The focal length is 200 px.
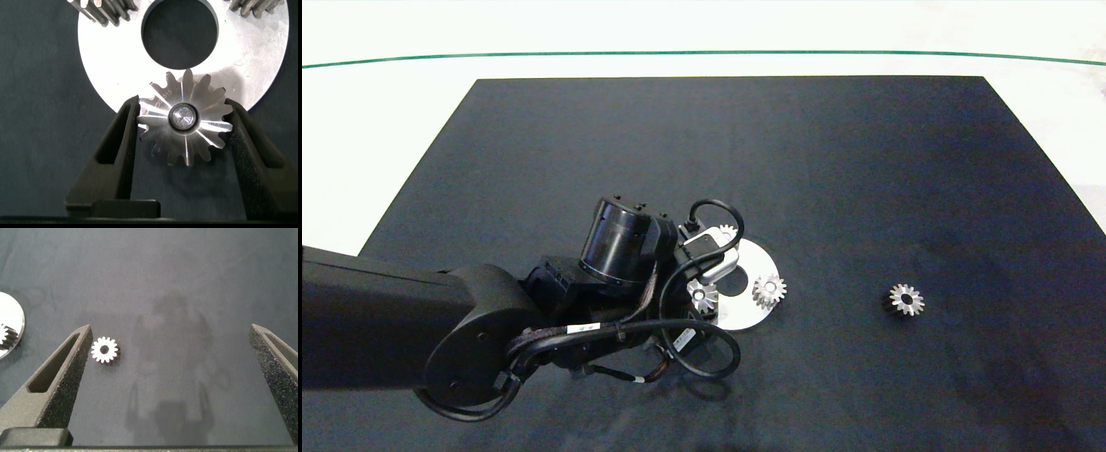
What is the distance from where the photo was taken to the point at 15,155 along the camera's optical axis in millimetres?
163

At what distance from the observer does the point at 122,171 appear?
0.075 m

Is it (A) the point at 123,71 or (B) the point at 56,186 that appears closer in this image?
(A) the point at 123,71

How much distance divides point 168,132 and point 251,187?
0.143 feet

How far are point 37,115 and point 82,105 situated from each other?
0.118ft

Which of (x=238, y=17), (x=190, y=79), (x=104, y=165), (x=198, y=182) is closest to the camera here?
(x=104, y=165)

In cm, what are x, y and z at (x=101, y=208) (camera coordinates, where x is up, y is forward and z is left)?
(-2.9, 6.2, 1.4)

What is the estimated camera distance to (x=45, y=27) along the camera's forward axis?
0.151 m

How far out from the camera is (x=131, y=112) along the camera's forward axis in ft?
0.339

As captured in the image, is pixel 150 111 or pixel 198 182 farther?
pixel 198 182

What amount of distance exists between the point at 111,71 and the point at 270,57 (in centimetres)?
10.4

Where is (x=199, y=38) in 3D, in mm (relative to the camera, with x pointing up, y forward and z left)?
(50, 134, -35)

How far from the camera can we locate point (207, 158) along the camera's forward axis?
0.100 m

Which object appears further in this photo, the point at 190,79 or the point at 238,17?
the point at 238,17

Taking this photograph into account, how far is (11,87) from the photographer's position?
0.521 ft

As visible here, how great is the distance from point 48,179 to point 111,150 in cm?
10.2

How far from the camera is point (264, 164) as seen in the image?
0.075 m

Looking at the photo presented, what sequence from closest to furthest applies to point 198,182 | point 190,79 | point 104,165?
point 104,165, point 190,79, point 198,182

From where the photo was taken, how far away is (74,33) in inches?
5.82

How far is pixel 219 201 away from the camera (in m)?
0.144

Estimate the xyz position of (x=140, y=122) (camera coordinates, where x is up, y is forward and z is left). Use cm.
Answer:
(-0.6, 10.3, 0.4)

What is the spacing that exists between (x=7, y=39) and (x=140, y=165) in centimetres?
13.5

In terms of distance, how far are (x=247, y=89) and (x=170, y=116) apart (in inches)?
2.40
